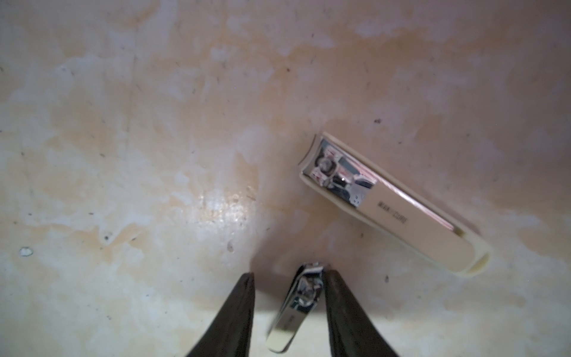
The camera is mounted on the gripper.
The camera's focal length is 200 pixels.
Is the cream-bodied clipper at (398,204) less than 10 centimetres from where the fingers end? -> yes
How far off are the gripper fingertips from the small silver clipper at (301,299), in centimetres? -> My estimate: 0.8 centimetres.
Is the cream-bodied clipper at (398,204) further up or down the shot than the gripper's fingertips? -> In the shot, the cream-bodied clipper at (398,204) appears further up.
